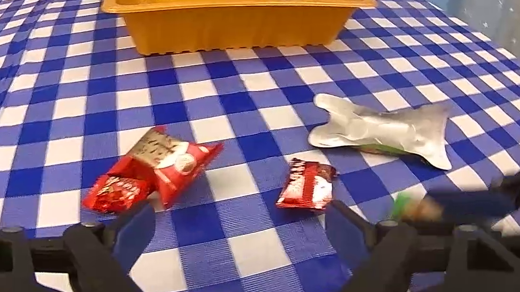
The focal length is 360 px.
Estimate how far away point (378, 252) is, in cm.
7.9
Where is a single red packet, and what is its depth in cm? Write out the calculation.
Location: (307, 187)
Opposite edges: (284, 183), (333, 189)
Apparent size = sqrt((333 - 284)^2 + (189 - 183)^2) = 49 px
True size ≈ 3.0 cm
Depth = focal length * true size / apparent size = 360 * 3.0 / 49 = 22.0 cm
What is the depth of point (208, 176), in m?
0.234
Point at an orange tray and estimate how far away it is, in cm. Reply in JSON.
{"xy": [236, 25], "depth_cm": 34.6}
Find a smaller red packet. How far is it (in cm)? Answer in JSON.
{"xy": [115, 192], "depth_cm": 19.5}
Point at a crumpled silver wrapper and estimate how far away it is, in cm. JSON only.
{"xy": [384, 129], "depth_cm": 24.5}
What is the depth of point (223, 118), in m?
0.283
